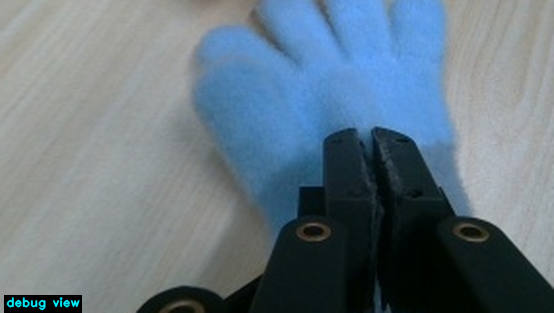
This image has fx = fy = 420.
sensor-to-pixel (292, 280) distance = 60 mm
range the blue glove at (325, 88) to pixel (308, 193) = 38 mm
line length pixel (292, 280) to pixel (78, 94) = 101 mm
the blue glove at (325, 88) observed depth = 115 mm
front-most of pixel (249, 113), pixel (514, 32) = pixel (249, 113)
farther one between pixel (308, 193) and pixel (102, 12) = pixel (102, 12)
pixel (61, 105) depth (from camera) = 132 mm
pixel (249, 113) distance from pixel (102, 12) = 73 mm
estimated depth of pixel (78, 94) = 133 mm
